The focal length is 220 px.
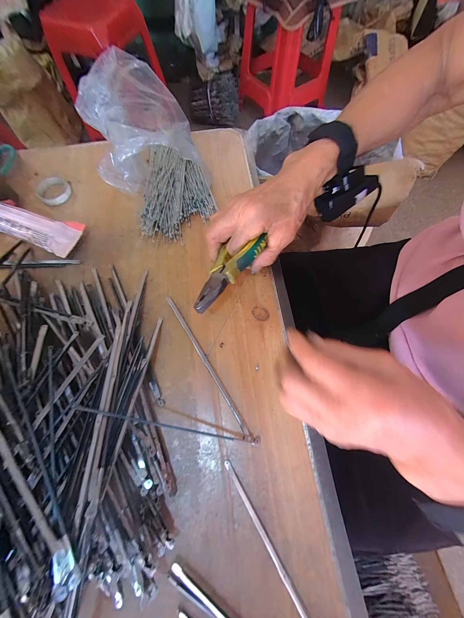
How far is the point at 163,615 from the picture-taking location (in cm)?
17.6

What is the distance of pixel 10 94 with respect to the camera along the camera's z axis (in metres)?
0.97

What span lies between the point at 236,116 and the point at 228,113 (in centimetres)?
10.4

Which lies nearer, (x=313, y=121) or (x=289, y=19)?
(x=313, y=121)

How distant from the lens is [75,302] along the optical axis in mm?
268

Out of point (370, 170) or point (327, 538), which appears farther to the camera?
point (370, 170)

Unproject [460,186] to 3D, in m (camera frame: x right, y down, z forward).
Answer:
(1.179, -0.632, 1.137)

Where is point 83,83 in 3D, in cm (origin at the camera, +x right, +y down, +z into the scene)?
(-18.4, -28.0, 27.2)

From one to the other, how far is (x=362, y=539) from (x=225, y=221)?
1.295 feet

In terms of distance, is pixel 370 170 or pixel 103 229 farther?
pixel 370 170

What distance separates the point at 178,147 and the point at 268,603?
0.46m

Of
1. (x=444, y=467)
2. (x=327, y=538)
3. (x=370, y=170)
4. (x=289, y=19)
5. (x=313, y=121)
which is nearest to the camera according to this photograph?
(x=444, y=467)

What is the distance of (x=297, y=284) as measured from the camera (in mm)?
388

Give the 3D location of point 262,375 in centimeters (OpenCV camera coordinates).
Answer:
(3.4, 7.2, 23.9)

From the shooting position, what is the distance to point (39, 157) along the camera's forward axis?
14.14 inches

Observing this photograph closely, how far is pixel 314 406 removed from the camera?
0.525ft

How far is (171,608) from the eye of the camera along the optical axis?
0.583 ft

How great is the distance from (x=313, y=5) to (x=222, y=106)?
1.692 ft

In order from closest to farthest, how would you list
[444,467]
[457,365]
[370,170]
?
[444,467] → [457,365] → [370,170]

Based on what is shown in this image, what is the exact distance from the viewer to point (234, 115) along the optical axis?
1333mm

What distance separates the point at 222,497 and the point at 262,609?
8.0 centimetres

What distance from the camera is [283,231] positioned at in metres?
0.23

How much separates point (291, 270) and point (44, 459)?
0.39 metres
